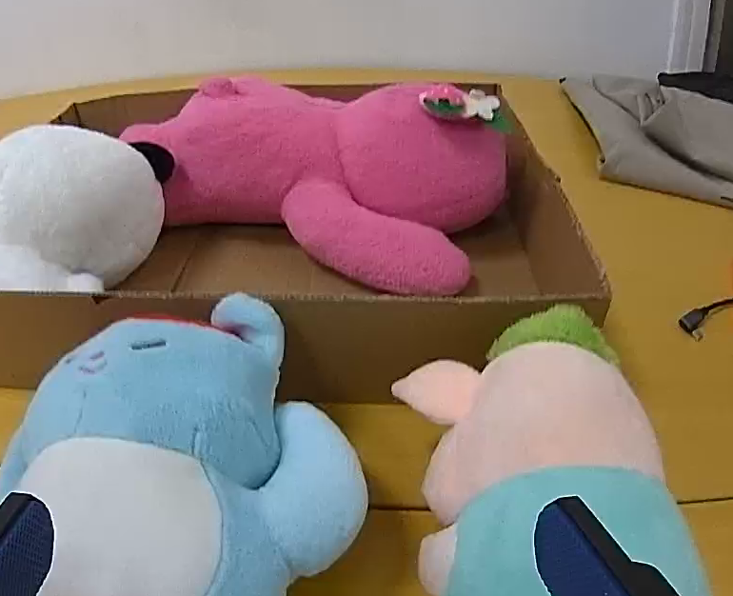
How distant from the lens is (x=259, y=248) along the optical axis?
449mm

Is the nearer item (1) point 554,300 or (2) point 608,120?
(1) point 554,300

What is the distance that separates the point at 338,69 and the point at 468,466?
0.82 metres

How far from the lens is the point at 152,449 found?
0.19m

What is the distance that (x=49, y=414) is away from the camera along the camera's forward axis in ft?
0.68

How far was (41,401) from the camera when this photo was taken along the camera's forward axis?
0.22 meters

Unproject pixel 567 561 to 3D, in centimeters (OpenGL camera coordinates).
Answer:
(3.9, -4.8, -9.6)

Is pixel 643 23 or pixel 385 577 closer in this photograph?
pixel 385 577

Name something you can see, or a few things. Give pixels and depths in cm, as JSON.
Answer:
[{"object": "grey folded cloth", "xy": [683, 139], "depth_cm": 58.1}, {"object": "pink plush", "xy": [340, 162], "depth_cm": 41.9}, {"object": "blue plush bear", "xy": [160, 510], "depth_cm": 17.7}, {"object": "white plush", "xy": [54, 214], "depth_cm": 32.8}, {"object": "shallow cardboard box", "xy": [397, 327], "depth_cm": 29.3}]

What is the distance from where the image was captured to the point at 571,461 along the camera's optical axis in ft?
0.61

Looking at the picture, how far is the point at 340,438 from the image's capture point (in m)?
0.25

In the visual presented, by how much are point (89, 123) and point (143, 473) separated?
49.5 cm

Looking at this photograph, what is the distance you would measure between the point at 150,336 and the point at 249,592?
113 mm

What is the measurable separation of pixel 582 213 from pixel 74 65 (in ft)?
2.83

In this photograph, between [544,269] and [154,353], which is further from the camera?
[544,269]

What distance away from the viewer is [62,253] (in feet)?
1.11

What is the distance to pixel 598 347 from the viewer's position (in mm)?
242

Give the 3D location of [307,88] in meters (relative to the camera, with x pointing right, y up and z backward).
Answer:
(-0.053, 0.206, -0.545)
